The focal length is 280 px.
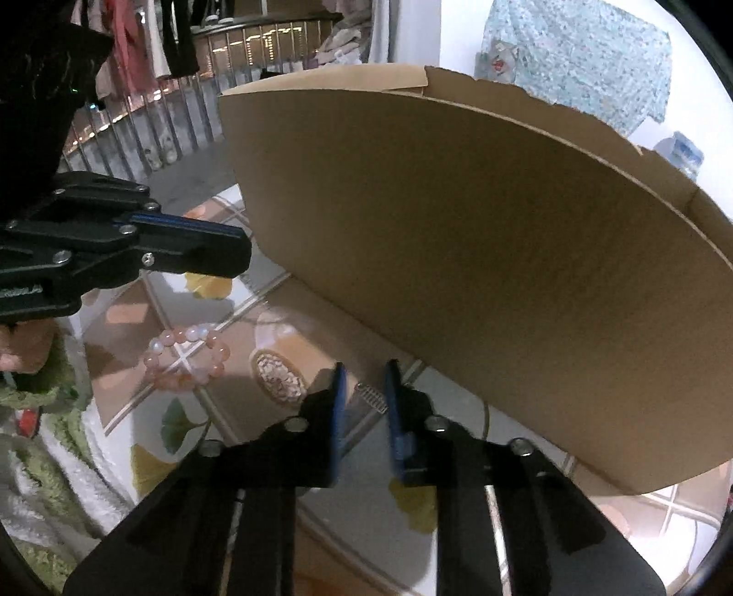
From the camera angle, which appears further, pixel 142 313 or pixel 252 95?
pixel 142 313

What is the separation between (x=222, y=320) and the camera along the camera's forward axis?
0.496 feet

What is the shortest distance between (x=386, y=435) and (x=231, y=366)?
8.5 cm

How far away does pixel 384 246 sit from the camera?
93mm

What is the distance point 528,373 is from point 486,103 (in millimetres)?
239

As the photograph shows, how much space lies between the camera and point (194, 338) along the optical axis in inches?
5.66

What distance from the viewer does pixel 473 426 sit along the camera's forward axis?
111 millimetres

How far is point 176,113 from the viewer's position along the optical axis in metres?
1.427

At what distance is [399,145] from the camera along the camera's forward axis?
61 millimetres

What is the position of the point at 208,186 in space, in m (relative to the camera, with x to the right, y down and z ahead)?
(-0.884, -0.662, 1.329)

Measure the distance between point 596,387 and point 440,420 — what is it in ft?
0.174

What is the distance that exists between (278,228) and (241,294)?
0.051 m

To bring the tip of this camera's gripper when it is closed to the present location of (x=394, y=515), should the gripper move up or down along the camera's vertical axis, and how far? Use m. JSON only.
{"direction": "down", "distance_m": 0.049}

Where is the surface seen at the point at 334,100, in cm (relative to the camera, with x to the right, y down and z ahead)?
(-0.8, -5.5, 6.2)

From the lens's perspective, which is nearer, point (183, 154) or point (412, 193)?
point (412, 193)

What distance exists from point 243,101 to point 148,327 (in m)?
0.150

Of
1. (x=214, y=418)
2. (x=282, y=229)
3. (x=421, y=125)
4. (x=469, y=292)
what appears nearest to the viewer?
(x=421, y=125)

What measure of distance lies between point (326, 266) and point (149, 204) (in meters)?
0.090

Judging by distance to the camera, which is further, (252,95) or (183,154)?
(183,154)

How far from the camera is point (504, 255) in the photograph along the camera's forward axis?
6.2cm

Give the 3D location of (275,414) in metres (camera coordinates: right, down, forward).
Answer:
(-0.040, 0.051, 0.118)

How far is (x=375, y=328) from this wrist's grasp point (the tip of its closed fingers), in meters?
0.027

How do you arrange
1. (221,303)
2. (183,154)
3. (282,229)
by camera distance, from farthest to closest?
1. (183,154)
2. (221,303)
3. (282,229)

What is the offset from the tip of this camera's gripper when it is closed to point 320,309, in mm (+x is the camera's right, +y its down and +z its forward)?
(-25, -33, 26)

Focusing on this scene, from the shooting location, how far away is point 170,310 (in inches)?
6.15

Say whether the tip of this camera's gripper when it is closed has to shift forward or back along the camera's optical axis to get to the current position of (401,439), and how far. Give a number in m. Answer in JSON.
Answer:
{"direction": "back", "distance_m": 0.054}

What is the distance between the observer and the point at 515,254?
6.0 cm
